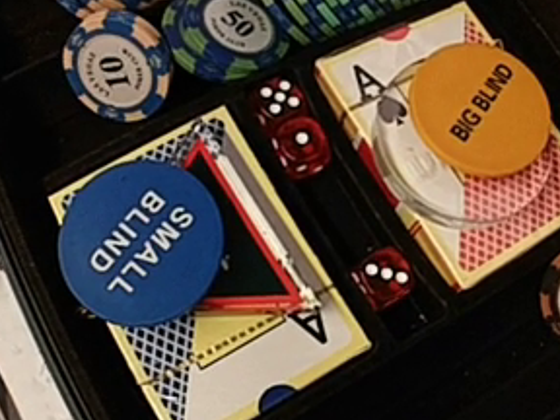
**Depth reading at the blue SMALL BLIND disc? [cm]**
18.4 cm.

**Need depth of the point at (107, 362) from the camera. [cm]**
18.3 cm.

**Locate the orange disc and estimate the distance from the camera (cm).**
(481, 109), 20.2 cm

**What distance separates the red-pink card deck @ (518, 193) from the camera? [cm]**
20.2 cm.

